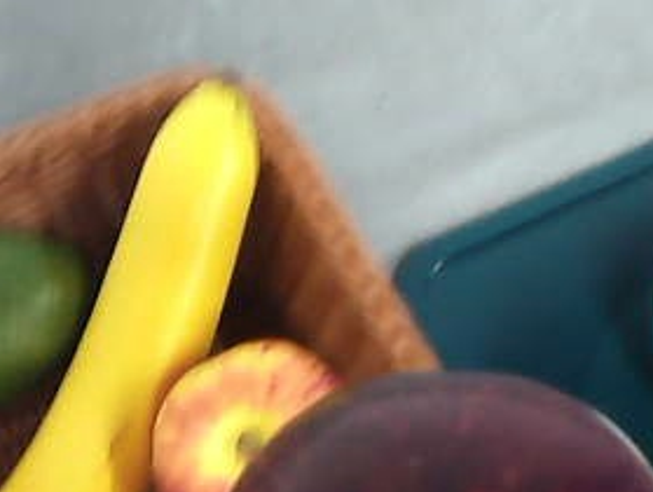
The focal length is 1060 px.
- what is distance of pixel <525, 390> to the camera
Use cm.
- About 12.1 cm
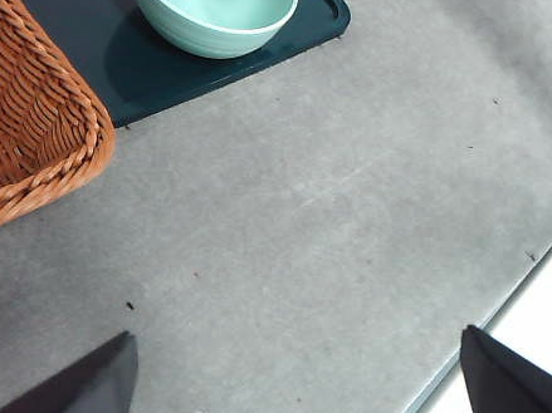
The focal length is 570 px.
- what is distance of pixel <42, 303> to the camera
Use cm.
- About 31.5 cm
